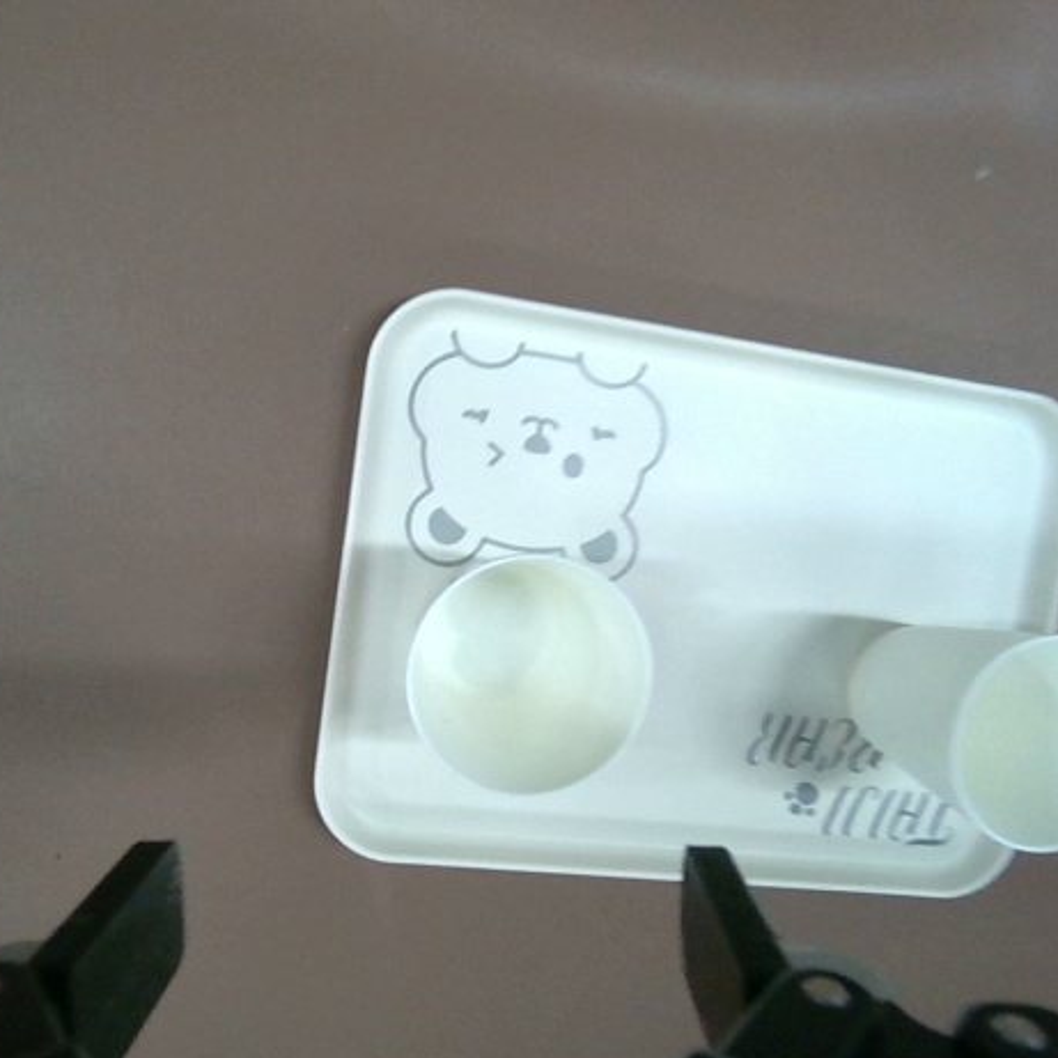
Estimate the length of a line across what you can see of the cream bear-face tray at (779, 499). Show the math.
Actual span ≈ 22.3 cm
Edge pixels: (662, 878), (738, 339)
Span in pixels = √((738 − 662)² + (878 − 339)²) = 544 px
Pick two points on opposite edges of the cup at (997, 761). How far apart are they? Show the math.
Actual span ≈ 7.1 cm
Edge pixels: (993, 836), (1005, 633)
Span in pixels = √((1005 − 993)² + (836 − 633)²) = 203 px
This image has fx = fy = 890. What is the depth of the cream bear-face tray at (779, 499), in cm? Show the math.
Depth = focal length × actual span / span in pixels = 890 × 22.3 / 544 = 36.5 cm
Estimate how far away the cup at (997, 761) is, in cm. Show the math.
Depth = focal length × actual span / span in pixels = 890 × 7.1 / 203 = 31.1 cm
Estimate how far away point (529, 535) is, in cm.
34.9
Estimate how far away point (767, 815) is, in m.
0.378
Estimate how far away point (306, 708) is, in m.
0.346
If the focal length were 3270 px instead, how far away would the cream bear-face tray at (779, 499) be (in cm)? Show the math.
Depth = focal length × actual span / span in pixels = 3270 × 22.3 / 544 = 134.0 cm
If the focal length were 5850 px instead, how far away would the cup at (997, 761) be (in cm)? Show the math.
Depth = focal length × actual span / span in pixels = 5850 × 7.1 / 203 = 204.6 cm
